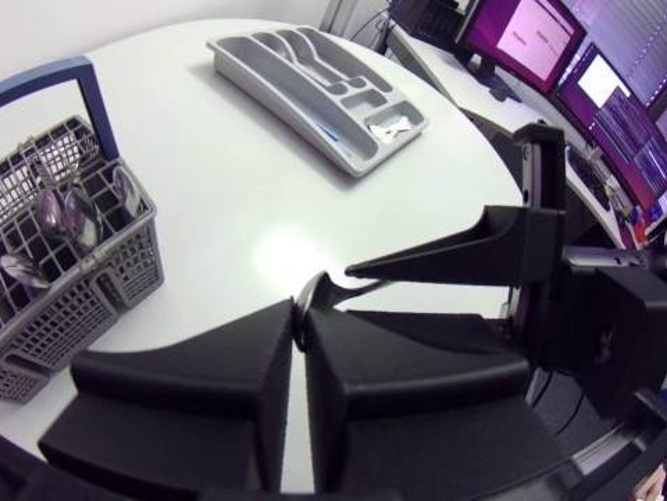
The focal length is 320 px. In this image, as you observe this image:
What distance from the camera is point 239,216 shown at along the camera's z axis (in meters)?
0.35

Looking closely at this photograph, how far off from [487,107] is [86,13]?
1139 millimetres

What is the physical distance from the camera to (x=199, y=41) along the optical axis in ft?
1.69

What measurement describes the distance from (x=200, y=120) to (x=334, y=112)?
8.22 inches

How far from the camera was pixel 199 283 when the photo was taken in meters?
0.29

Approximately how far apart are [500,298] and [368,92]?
43.0 centimetres

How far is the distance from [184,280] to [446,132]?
24.32 inches

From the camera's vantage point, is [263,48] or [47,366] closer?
[47,366]

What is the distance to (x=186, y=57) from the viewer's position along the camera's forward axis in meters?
0.47

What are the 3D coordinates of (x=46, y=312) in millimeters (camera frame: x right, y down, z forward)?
(-175, 44, 132)

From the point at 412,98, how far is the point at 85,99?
69.8cm

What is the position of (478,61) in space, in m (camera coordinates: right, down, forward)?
(0.732, -0.881, 1.207)

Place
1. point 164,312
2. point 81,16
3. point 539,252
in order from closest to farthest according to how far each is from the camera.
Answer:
1. point 539,252
2. point 164,312
3. point 81,16

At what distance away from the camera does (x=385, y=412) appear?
42 mm

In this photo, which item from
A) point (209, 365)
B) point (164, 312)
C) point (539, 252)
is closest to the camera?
point (209, 365)

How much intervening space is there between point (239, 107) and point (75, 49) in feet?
1.33

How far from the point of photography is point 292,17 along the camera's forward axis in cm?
89.6

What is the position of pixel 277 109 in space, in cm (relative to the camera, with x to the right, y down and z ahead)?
(-8.3, -21.6, 44.2)

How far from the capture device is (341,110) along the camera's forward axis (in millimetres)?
461

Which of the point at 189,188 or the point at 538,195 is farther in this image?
the point at 189,188

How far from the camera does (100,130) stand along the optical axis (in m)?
0.16

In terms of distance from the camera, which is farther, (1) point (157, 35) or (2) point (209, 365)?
(1) point (157, 35)

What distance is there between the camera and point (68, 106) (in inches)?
12.59
